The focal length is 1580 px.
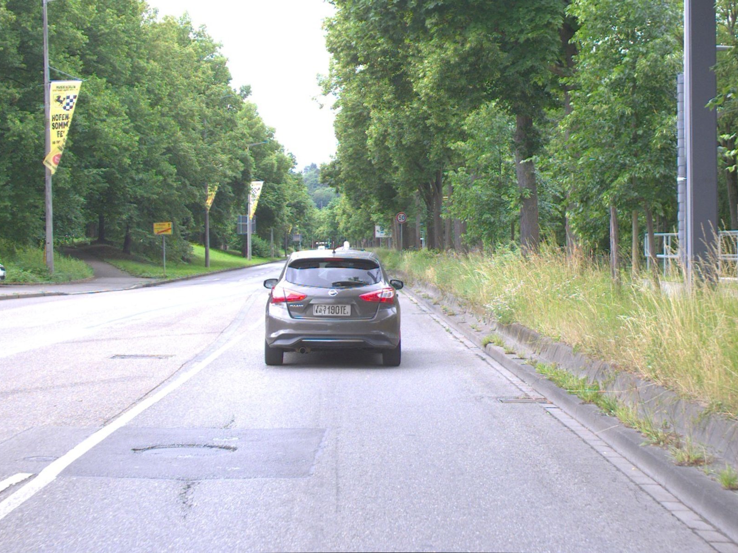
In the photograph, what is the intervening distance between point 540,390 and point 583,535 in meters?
8.90

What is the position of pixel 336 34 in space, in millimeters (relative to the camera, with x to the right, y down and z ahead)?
(-836, -6299, 41452)

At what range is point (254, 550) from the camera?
797cm

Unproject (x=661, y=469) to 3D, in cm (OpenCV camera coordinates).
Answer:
(196, 129, 1060)

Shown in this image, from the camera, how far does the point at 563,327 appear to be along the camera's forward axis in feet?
67.0

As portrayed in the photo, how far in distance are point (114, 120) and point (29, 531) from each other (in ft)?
191

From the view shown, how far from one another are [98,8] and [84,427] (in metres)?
55.6

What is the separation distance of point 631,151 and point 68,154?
39.4 m

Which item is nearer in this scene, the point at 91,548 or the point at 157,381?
the point at 91,548

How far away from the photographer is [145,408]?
15002mm

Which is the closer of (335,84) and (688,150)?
(688,150)

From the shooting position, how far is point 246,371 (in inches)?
779

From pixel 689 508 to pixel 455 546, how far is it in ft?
6.82

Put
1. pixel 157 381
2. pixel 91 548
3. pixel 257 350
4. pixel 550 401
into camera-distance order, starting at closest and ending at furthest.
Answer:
pixel 91 548 → pixel 550 401 → pixel 157 381 → pixel 257 350

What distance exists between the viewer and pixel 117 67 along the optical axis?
7613cm

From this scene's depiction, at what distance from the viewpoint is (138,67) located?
7732cm

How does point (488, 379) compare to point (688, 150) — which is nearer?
point (488, 379)

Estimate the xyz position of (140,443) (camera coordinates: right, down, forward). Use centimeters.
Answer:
(-176, 128, 1222)

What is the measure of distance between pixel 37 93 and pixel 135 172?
15759 millimetres

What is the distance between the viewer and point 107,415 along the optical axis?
563 inches

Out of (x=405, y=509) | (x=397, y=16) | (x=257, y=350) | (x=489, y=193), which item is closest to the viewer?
(x=405, y=509)

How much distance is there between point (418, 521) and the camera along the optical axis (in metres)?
8.92

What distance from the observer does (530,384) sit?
711 inches
